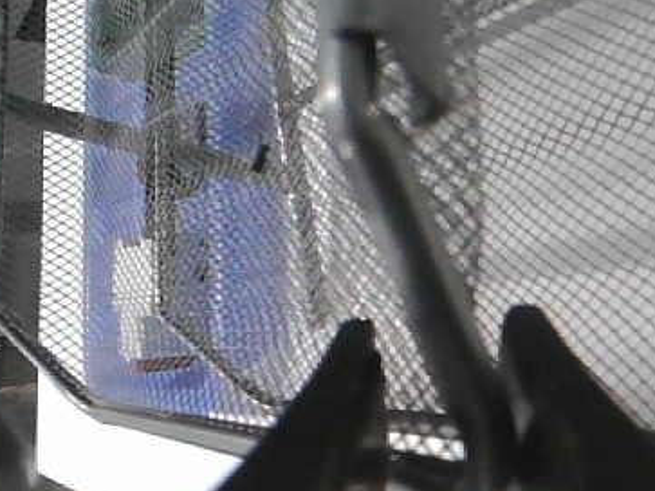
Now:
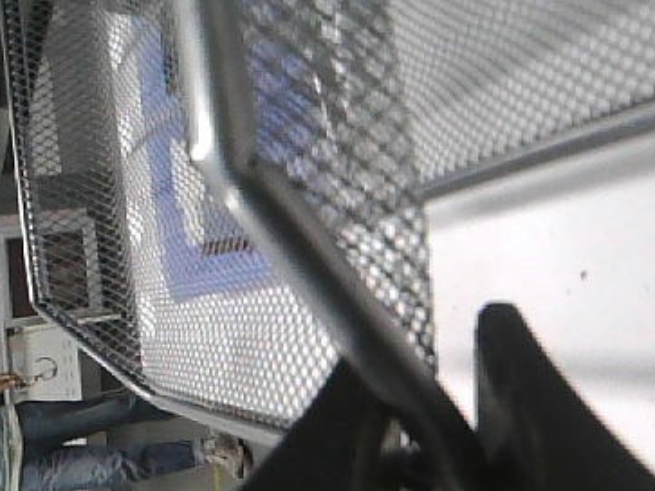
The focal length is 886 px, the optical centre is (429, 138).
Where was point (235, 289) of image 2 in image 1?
hidden
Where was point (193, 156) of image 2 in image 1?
moved
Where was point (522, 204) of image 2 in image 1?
hidden
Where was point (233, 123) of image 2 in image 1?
moved
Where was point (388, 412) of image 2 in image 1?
on the gripper
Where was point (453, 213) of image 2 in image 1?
hidden
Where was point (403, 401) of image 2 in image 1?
on the gripper
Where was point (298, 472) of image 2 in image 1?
on the gripper
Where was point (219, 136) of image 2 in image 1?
moved
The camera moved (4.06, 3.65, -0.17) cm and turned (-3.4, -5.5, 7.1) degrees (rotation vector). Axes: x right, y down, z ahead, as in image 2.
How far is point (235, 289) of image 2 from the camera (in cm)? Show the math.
Match in image 1: hidden, so can't triangulate
Depth ≈ 24.7 cm
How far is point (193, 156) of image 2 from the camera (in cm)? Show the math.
Match in image 1: it moved, so can't triangulate
Depth ≈ 7.7 cm
